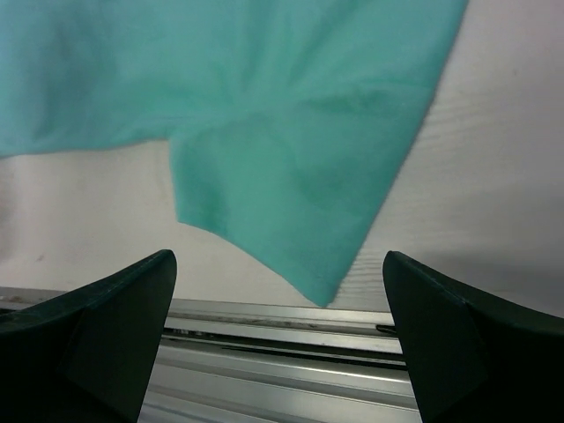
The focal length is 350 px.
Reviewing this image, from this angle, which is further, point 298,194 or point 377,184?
point 298,194

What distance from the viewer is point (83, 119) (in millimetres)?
300

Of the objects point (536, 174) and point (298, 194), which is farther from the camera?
point (298, 194)

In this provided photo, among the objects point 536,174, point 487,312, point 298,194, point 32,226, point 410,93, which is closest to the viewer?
point 487,312

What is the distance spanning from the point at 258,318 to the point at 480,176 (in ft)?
0.533

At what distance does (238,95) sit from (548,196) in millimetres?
176

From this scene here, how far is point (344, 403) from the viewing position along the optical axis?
0.216m

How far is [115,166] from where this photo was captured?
29.1 cm

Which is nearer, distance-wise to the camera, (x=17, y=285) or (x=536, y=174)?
(x=536, y=174)

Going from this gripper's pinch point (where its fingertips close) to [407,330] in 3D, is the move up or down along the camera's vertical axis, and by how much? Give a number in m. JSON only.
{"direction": "down", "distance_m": 0.023}

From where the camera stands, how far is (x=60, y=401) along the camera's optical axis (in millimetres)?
74

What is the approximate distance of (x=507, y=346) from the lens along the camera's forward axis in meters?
0.066

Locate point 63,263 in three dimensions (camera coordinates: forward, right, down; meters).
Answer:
(0.349, -0.219, 0.054)

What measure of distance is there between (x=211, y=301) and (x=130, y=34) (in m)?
0.211

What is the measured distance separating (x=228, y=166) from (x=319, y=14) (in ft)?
0.347

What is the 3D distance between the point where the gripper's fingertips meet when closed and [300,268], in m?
0.071

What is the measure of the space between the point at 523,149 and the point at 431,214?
0.162ft

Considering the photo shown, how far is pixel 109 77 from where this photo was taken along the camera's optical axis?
10.89 inches

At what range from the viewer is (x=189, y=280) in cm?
26.6

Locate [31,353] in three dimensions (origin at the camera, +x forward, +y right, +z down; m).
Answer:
(0.066, -0.048, 0.027)

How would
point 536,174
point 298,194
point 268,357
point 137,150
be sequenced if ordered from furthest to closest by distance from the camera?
point 137,150 → point 268,357 → point 298,194 → point 536,174

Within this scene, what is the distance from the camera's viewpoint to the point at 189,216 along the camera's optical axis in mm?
254

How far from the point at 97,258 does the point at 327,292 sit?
8.92 inches

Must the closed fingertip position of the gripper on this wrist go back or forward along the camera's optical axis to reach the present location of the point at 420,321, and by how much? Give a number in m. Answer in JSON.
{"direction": "back", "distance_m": 0.041}

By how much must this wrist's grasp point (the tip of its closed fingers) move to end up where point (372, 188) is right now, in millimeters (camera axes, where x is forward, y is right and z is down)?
(40, 53, -31)

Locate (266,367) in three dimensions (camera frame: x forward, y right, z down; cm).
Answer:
(24.1, -0.9, 10.9)

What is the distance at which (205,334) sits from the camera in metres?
0.271
